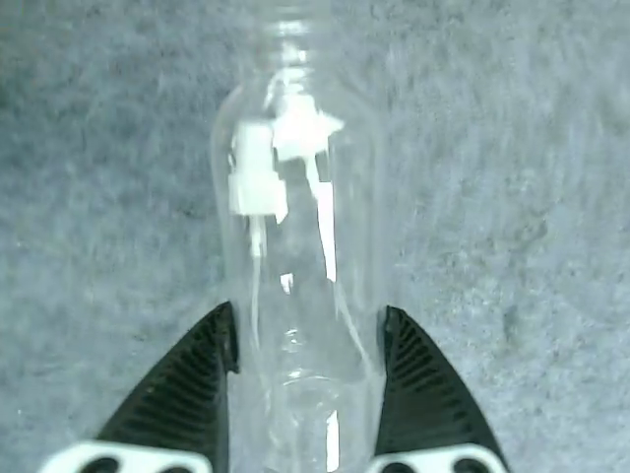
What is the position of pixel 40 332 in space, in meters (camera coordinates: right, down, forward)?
(-0.121, 0.040, 0.188)

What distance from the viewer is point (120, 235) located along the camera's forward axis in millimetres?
187

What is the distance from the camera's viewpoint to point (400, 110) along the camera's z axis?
193 millimetres

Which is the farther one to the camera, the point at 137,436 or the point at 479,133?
the point at 479,133

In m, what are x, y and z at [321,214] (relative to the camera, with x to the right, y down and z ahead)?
(-0.002, -0.009, 0.175)

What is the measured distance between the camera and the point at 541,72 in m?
0.198

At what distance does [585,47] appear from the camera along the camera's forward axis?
7.83 inches

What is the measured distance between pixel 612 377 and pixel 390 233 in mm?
140

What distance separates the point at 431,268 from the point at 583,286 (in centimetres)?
7.7

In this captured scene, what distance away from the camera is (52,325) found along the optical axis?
7.42 inches

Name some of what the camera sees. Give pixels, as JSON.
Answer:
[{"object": "clear bottle", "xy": [346, 197]}]

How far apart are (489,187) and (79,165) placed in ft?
0.579

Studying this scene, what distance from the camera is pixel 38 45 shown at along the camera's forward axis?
174 mm

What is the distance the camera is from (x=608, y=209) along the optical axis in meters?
0.211

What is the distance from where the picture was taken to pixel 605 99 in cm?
20.3

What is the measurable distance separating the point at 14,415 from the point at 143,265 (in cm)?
8.7

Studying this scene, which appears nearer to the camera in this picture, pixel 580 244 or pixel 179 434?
pixel 179 434

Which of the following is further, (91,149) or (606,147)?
(606,147)
